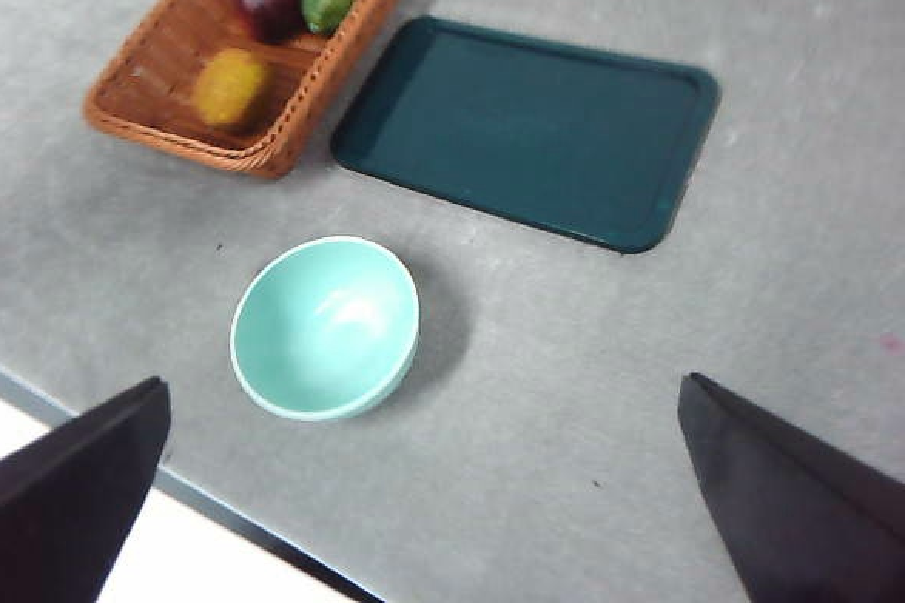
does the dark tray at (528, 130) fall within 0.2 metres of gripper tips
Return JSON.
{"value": false}

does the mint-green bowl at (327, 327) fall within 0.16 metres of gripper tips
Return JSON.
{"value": false}

